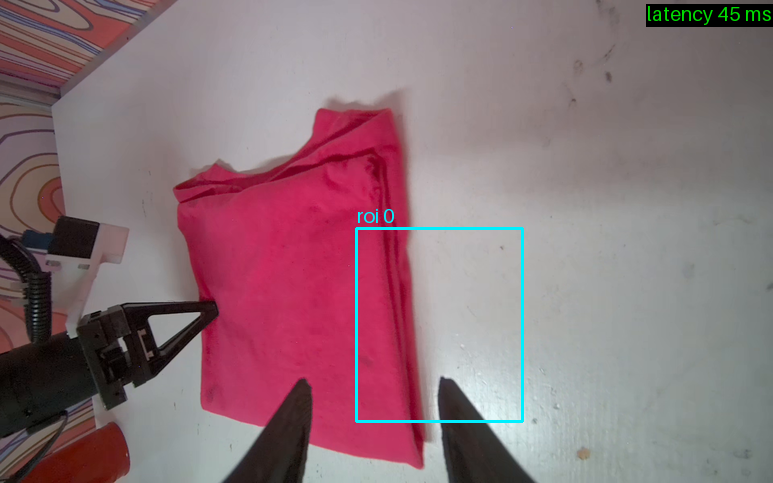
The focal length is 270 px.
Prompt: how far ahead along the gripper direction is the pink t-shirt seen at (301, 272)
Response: approx. 13.3 centimeters

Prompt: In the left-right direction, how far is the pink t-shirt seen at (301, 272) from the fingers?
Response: left by 6.0 centimeters

